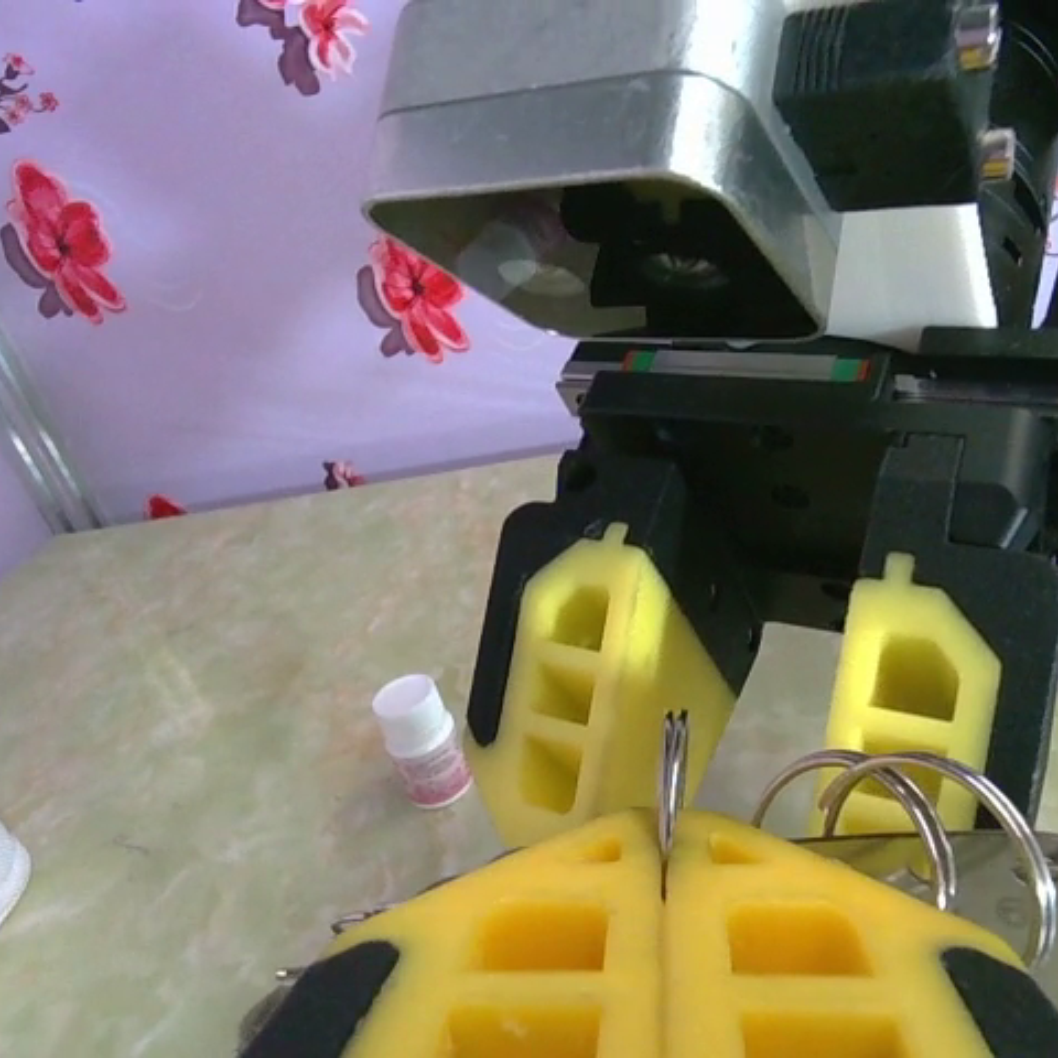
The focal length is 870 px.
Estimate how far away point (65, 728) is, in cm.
46.6
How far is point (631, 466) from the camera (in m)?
0.14
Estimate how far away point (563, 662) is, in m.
0.13
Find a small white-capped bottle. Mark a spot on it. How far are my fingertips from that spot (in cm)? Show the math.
Where the fingertips would meet: pixel (664, 799), depth: about 9.5 cm
Small white-capped bottle: pixel (417, 726), depth: about 34.0 cm
Forward = object depth - fingertip depth = 34.0 - 9.5 = 24.5 cm
Right of the fingertips: about -9.4 cm
Down from the fingertips: about 4.8 cm
Straight-line distance = sqrt(forward^2 + right^2 + down^2) = sqrt(24.5^2 + (-9.4)^2 + 4.8^2) = 26.7 cm
